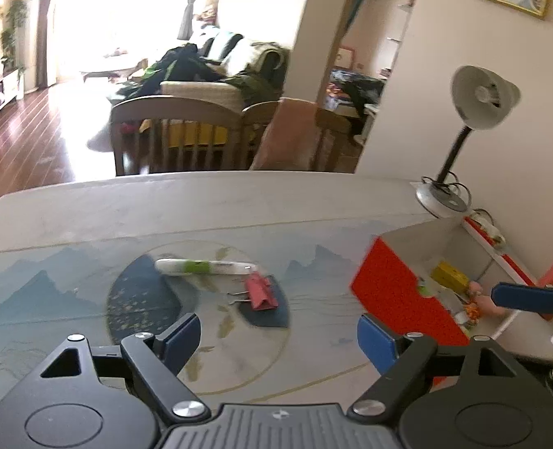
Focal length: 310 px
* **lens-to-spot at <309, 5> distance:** 1.65 meters
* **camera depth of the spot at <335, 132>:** 1.19 meters
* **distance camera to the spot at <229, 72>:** 2.18 meters
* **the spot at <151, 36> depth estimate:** 3.52 meters
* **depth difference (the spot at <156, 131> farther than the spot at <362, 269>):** 1.33 meters
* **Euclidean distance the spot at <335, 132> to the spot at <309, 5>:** 1.17 meters
